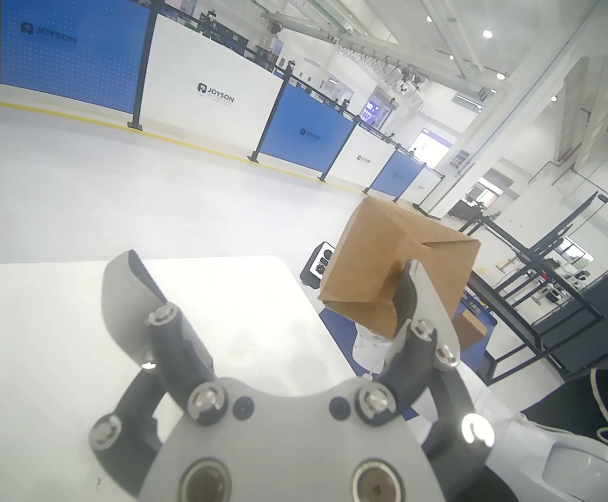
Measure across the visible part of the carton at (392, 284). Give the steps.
Real size: about 8.4 cm
Edge pixels: (371, 330), (424, 217)
Size in the image = sqrt((424 - 371)^2 + (330 - 217)^2) = 125 px
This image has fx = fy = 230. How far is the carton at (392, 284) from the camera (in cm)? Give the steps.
Depth = focal length * real size / size in the image = 230 * 8.4 / 125 = 15.5 cm
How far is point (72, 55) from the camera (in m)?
1.724
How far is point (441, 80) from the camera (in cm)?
526.1
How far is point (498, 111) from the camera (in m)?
4.578
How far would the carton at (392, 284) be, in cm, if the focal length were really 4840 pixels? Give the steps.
Depth = focal length * real size / size in the image = 4840 * 8.4 / 125 = 325.2 cm
